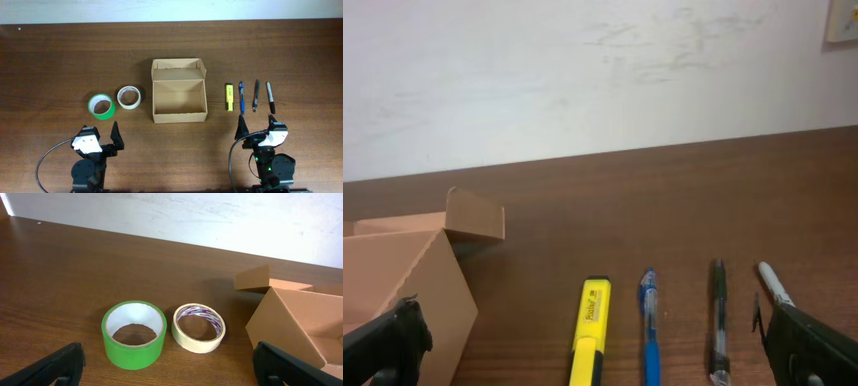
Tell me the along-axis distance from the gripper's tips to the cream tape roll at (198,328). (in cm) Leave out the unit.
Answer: 18.1
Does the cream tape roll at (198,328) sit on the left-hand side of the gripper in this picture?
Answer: Nope
